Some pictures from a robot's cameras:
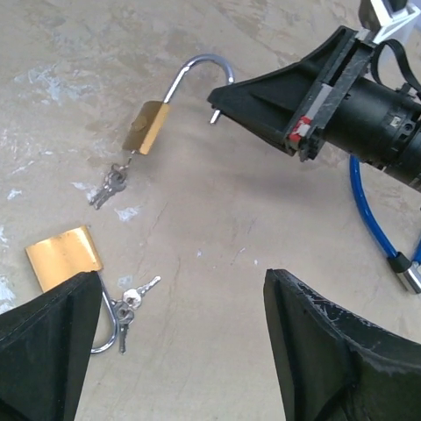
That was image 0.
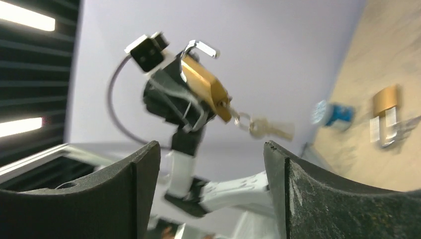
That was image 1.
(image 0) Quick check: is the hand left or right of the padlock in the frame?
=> right
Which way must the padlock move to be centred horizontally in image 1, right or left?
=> left
